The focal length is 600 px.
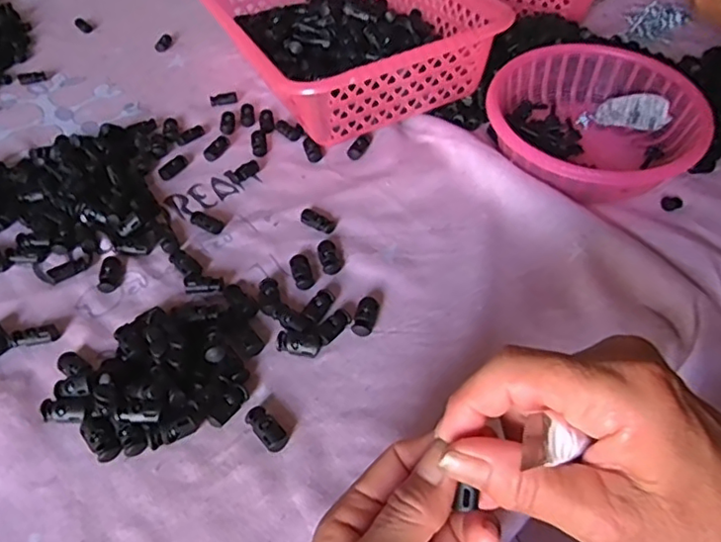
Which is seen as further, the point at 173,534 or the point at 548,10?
the point at 548,10

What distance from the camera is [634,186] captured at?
46.9 cm

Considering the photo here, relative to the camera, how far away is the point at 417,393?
1.204 ft

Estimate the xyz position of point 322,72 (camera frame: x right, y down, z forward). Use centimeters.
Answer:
(-3.4, -17.3, 52.4)

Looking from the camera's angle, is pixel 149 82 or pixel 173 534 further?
pixel 149 82

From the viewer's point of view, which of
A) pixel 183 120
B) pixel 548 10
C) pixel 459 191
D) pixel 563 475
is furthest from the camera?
pixel 548 10

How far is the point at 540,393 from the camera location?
0.728ft

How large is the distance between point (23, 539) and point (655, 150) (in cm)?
53.0

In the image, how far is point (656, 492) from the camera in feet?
0.716

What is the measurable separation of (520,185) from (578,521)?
1.022ft

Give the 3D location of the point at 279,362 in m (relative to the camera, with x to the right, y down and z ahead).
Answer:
(-0.053, 0.058, 0.380)

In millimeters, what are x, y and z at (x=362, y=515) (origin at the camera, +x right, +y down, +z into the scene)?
(0, 102, 251)

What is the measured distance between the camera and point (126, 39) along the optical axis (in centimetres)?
68.8

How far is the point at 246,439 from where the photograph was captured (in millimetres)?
339

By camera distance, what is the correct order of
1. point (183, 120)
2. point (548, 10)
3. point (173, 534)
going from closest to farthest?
point (173, 534), point (183, 120), point (548, 10)

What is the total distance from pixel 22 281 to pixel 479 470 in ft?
1.145

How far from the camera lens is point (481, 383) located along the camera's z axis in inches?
9.10

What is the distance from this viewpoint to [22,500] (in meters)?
0.308

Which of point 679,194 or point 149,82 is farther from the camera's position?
point 149,82

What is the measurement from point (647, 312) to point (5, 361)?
0.417 meters

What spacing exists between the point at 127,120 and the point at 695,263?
49.7 centimetres

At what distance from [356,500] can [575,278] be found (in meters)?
0.248

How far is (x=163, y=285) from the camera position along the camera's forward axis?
0.416m
